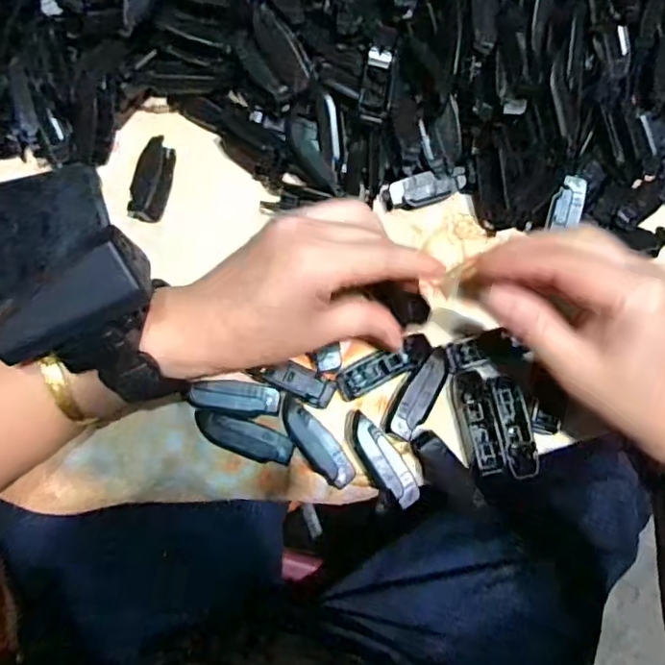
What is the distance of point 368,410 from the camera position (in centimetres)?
33.5

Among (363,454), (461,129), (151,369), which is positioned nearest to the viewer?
(151,369)

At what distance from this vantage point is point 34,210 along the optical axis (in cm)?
34.3

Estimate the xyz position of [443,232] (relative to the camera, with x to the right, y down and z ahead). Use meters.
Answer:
(0.068, -0.061, 0.364)

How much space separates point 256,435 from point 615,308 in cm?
18.6

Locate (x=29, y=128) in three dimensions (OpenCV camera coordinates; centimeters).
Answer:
(-17.1, -11.5, 33.5)

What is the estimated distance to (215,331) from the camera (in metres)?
0.28

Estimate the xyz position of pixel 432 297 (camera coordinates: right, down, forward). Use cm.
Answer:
(5.9, -2.1, 35.2)

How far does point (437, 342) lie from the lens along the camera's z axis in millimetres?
334

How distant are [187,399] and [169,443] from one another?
2.6cm

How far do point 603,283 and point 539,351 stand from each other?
41 millimetres

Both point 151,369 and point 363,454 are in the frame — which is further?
point 363,454

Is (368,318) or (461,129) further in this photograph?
(461,129)

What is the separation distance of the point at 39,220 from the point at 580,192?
311 millimetres

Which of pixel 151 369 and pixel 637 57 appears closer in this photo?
pixel 151 369

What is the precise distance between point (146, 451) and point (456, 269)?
205 mm

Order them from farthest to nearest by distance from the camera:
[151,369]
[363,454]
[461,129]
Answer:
[461,129] → [363,454] → [151,369]

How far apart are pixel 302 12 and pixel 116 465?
27.3cm

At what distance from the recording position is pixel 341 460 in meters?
0.32

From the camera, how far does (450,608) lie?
0.54 meters

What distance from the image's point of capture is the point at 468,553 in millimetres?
552

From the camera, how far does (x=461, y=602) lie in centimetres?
54.1

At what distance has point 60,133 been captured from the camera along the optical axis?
344 millimetres
